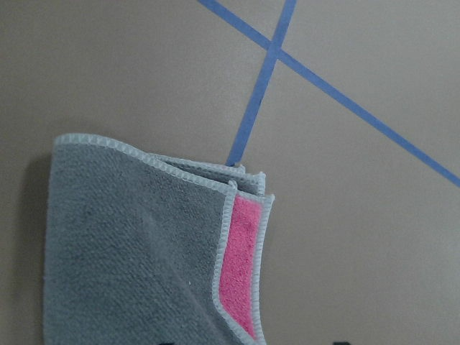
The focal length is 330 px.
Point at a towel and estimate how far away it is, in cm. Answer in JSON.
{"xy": [151, 282], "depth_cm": 17.7}
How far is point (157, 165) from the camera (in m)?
0.197
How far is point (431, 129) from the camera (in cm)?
35.7
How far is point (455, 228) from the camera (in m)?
0.353
